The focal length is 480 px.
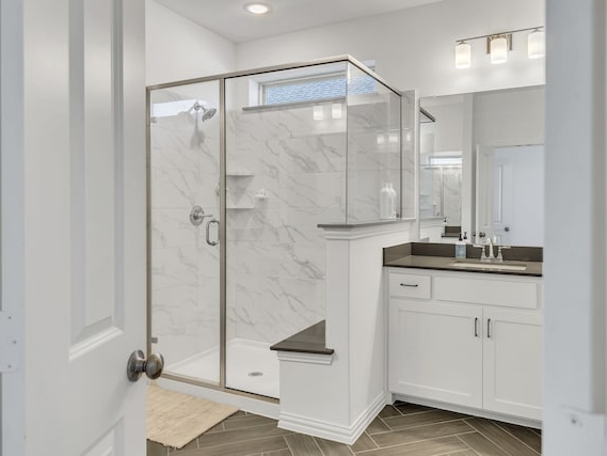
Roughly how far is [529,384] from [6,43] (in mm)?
2838

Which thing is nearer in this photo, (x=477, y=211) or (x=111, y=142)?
(x=111, y=142)

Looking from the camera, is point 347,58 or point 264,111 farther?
point 264,111

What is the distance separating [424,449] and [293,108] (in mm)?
2553

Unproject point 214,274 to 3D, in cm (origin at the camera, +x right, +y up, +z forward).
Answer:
(-65, -34, 354)

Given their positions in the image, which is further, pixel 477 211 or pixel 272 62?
pixel 272 62

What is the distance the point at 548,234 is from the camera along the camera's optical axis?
39 cm

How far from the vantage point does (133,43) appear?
1.07 m

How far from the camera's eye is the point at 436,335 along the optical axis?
2932mm

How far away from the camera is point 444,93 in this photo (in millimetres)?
3519

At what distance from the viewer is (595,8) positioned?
14.5 inches

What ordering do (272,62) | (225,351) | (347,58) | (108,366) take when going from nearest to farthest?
(108,366) → (347,58) → (225,351) → (272,62)

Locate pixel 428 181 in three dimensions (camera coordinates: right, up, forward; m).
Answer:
(0.92, 0.35, 3.60)

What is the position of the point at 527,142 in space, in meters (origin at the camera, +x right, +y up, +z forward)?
(1.47, 0.56, 3.21)

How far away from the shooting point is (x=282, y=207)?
153 inches

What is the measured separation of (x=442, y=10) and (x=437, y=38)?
20 cm

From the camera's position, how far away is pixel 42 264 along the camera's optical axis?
2.55ft

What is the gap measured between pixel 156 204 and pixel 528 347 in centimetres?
258

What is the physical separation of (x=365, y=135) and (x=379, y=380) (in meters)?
1.55

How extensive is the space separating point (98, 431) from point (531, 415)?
249cm

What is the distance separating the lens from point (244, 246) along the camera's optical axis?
382 centimetres

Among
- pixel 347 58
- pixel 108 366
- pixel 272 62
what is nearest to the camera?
pixel 108 366

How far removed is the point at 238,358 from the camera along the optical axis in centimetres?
375
